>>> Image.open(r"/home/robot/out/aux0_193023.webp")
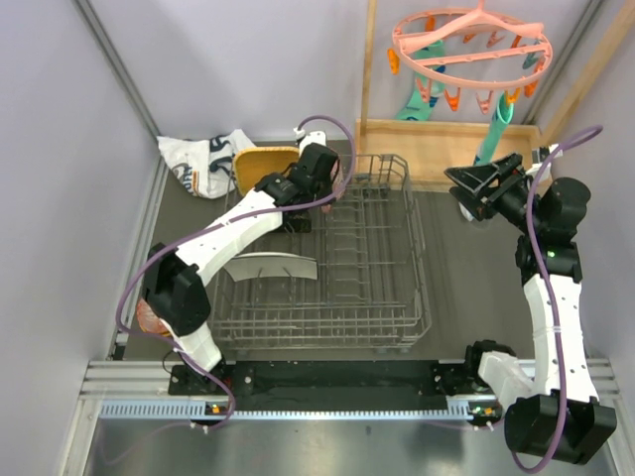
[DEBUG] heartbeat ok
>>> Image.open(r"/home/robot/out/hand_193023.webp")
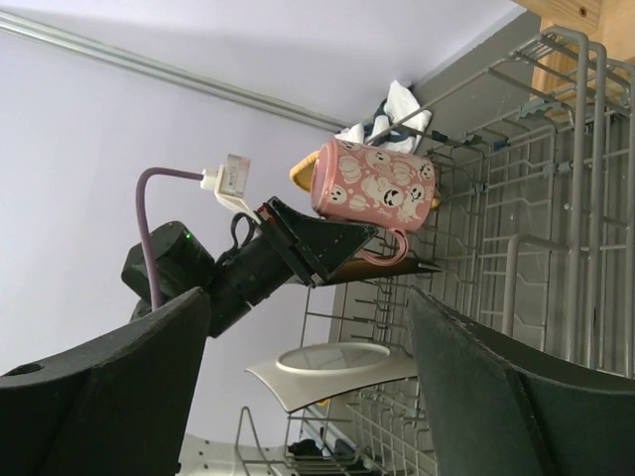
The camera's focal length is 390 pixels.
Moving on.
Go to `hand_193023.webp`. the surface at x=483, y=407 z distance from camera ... 8 cm
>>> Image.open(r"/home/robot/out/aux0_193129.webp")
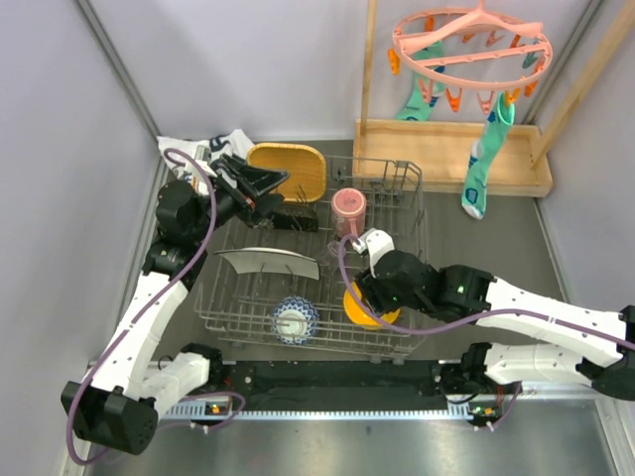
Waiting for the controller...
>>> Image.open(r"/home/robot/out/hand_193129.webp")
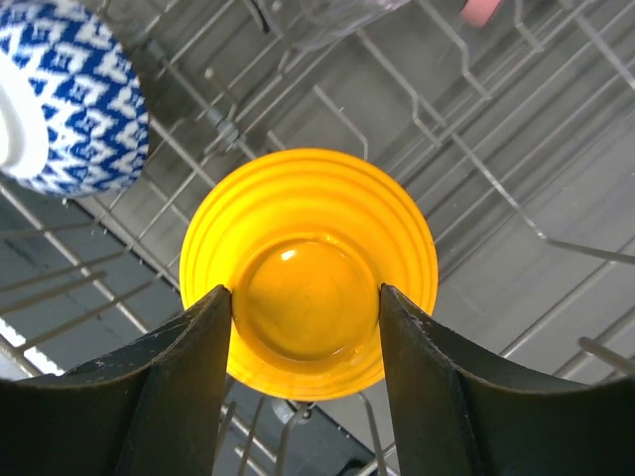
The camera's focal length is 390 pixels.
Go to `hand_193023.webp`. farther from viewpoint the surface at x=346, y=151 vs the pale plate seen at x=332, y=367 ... The pale plate seen at x=332, y=367
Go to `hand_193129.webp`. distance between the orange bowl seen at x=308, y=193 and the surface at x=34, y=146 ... 15 cm
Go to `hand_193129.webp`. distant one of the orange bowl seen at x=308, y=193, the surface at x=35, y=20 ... The surface at x=35, y=20
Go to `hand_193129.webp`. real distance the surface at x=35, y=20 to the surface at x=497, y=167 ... 30 cm
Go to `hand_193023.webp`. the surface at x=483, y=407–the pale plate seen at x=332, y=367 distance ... 42 cm
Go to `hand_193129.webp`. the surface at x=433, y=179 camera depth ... 30 cm
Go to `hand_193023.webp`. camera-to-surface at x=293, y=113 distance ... 101 cm
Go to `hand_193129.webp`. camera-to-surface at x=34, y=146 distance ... 20 cm
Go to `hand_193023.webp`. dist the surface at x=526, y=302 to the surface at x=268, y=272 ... 29 cm
